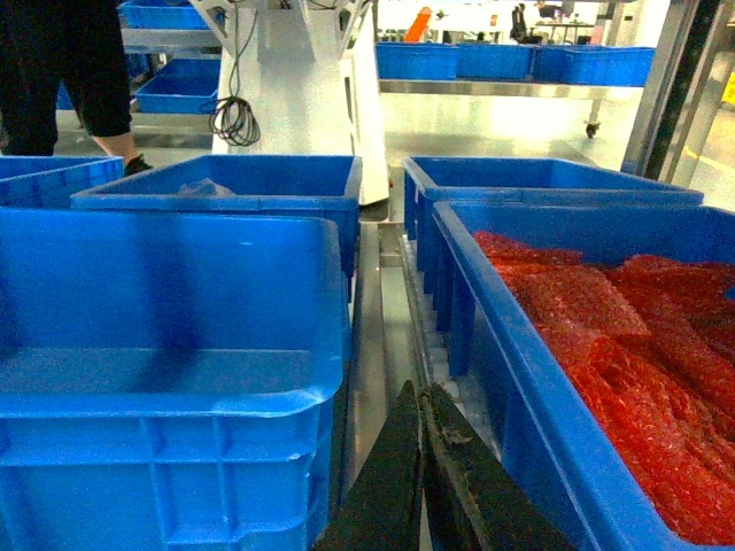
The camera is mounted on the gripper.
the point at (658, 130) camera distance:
78 cm.
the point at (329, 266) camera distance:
35 cm.
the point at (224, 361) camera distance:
51 cm.
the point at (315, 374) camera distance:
21 cm.
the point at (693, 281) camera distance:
50 cm.
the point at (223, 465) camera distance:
20 cm.
